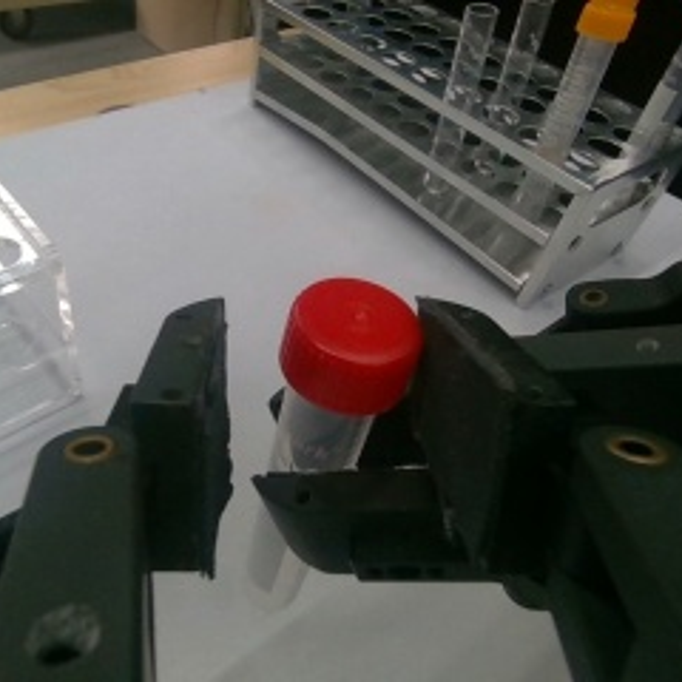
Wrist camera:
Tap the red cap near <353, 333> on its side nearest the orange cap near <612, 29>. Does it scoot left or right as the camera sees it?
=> left
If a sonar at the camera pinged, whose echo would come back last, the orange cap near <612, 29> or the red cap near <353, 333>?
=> the orange cap
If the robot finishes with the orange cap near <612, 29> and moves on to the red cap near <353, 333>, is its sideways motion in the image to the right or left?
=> left
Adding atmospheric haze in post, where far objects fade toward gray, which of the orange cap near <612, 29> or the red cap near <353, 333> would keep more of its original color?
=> the red cap
